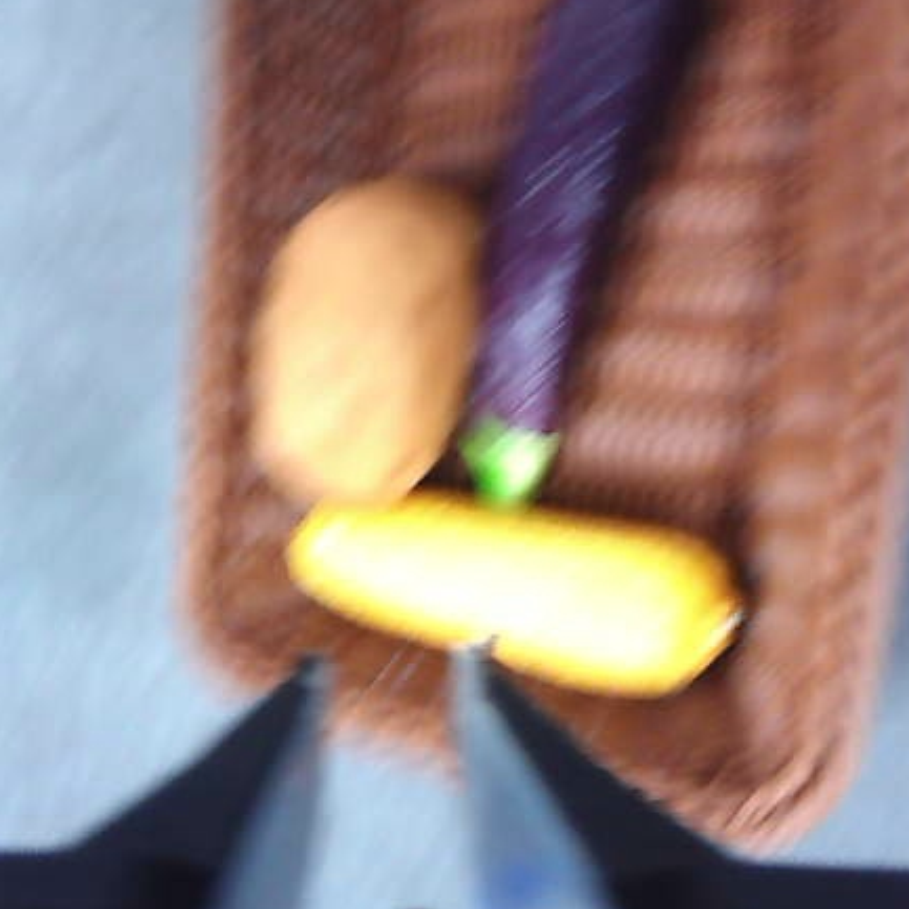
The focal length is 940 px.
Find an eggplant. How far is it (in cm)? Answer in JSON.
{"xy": [561, 225], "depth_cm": 25.9}
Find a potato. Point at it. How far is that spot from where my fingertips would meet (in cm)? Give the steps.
Where the fingertips would meet: pixel (406, 674), depth ≈ 13.4 cm
Potato: pixel (360, 341), depth ≈ 25.5 cm
Forward = object depth - fingertip depth = 25.5 - 13.4 = 12.1 cm
Right of the fingertips ≈ -1.3 cm
Down from the fingertips ≈ -6.7 cm
Straight-line distance = √(forward² + right² + down²) = √(12.1² + (-1.3)² + (-6.7)²) = 13.9 cm
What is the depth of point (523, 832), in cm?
10.0
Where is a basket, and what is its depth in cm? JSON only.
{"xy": [863, 412], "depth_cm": 20.7}
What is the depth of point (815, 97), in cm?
26.1
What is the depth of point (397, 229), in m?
0.257
